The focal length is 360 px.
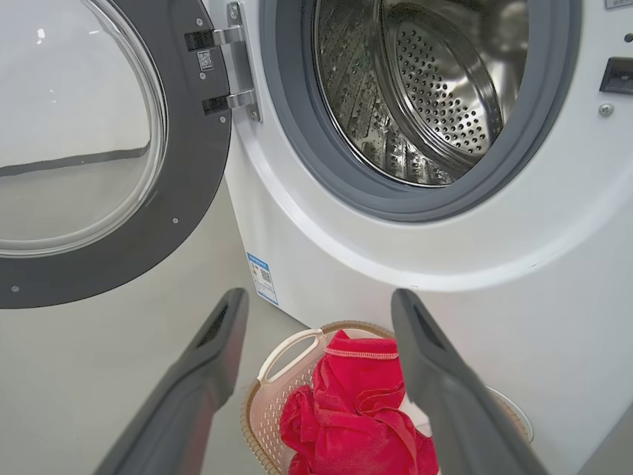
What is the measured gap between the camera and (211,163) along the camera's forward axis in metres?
0.514

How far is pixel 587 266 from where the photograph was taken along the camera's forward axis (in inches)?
11.46

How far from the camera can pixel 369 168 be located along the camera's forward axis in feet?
1.669

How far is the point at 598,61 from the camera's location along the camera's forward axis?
242 millimetres

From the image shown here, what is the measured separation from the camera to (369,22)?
0.621 m

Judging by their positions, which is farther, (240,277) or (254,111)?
(240,277)

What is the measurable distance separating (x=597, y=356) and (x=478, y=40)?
48.0 centimetres

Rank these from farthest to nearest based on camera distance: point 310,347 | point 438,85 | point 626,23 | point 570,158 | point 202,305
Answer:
point 202,305 > point 438,85 > point 310,347 > point 570,158 > point 626,23

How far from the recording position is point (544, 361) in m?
0.359

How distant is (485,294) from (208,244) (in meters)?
0.787

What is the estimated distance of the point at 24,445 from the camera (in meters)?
0.538

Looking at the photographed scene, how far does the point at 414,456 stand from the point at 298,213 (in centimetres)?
34.5

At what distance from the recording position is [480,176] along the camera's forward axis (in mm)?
334

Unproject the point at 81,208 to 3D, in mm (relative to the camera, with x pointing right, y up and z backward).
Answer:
(-295, 37, -443)

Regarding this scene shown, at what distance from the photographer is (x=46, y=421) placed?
0.571m

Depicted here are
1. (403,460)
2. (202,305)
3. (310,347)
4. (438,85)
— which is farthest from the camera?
(202,305)

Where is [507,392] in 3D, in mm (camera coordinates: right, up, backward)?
(217, -177, -411)

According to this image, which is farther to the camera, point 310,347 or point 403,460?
point 310,347

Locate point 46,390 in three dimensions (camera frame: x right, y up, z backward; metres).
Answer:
(-0.485, -0.275, -0.623)

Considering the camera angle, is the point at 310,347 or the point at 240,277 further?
the point at 240,277

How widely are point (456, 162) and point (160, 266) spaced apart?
2.415ft

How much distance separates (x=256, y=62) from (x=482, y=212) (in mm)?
338

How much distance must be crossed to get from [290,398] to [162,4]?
51.2cm
